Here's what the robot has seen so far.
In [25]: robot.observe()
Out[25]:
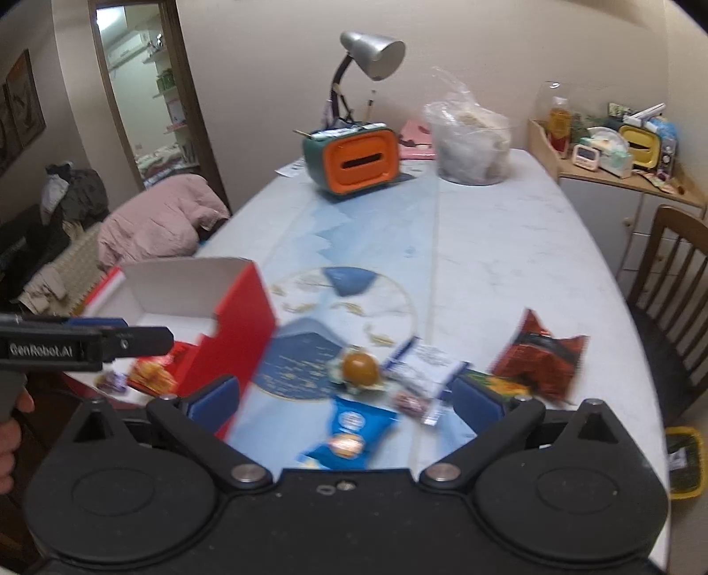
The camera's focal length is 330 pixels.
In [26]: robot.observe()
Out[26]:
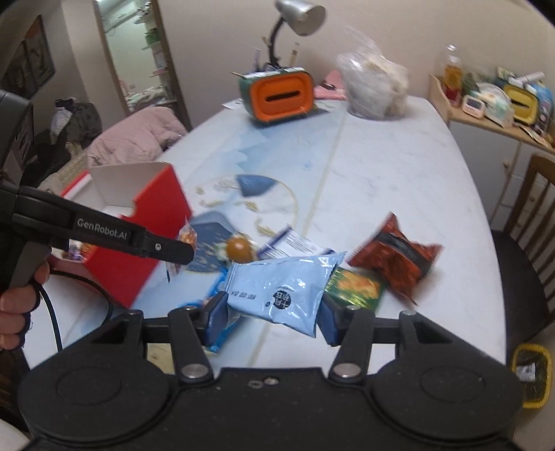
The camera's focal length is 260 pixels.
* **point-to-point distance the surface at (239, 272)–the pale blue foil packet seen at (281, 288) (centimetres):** 3.1
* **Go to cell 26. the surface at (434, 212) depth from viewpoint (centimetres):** 36.5
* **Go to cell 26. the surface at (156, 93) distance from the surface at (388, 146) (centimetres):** 374.5
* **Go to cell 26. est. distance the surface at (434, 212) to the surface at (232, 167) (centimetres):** 41.3
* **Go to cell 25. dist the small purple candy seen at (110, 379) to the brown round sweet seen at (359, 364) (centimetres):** 36.0
